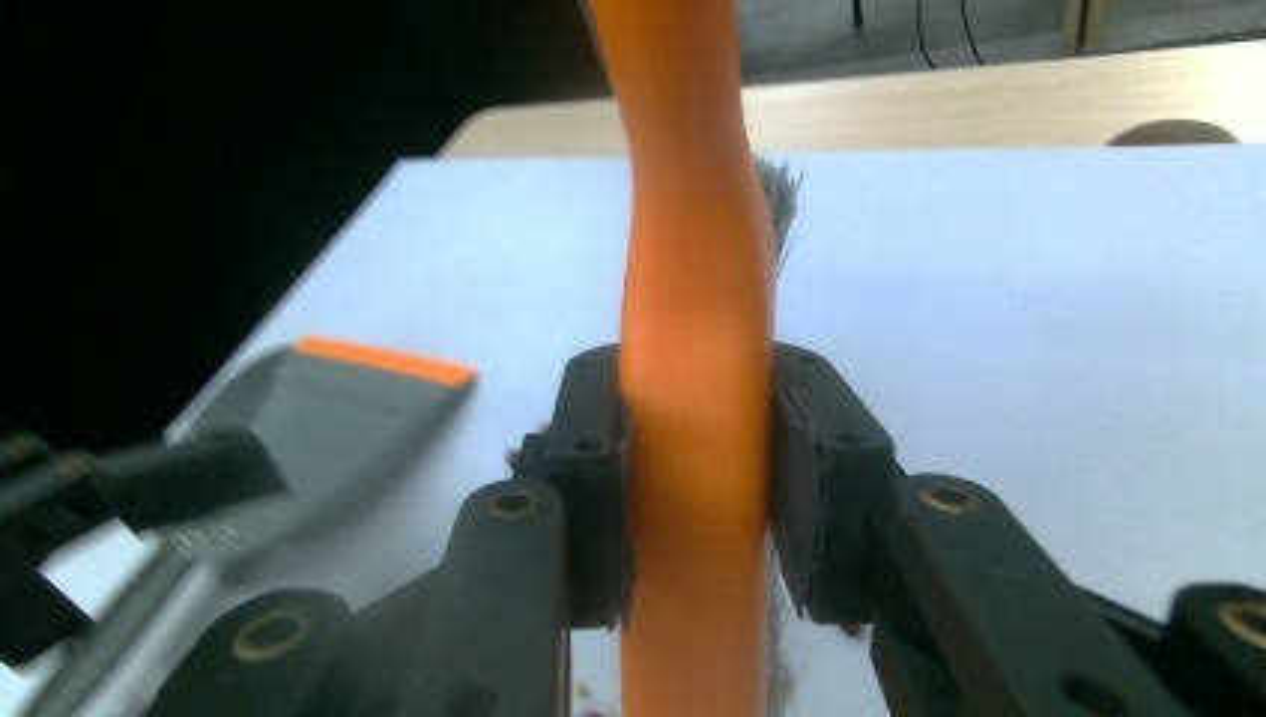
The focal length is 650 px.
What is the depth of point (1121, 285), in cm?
25.4
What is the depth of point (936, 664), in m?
0.06
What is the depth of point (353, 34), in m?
1.01
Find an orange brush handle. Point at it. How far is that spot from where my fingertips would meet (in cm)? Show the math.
Where the fingertips would meet: pixel (682, 395), depth ≈ 11.2 cm
Orange brush handle: pixel (697, 333), depth ≈ 8.4 cm
Ahead = object depth - fingertip depth = 8.4 - 11.2 = -2.8 cm
Right of the fingertips ≈ 0.0 cm
Down from the fingertips ≈ -1.0 cm
Distance = sqrt(ahead^2 + right^2 + down^2) = sqrt((-2.8)^2 + 0.0^2 + (-1.0)^2) = 3.0 cm
